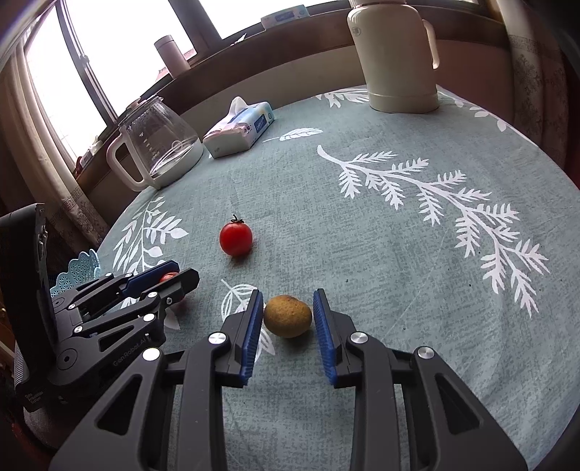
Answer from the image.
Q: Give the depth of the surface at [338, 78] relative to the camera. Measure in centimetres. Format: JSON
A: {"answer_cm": 47.8}
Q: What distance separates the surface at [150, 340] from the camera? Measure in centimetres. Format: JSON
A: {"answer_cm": 9.7}
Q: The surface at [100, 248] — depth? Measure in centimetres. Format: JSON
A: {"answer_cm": 35.0}
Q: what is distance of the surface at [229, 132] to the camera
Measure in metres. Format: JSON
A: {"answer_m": 0.335}
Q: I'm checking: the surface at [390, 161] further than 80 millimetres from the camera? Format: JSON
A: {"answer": true}
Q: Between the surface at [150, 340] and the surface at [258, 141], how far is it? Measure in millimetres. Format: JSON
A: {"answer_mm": 349}
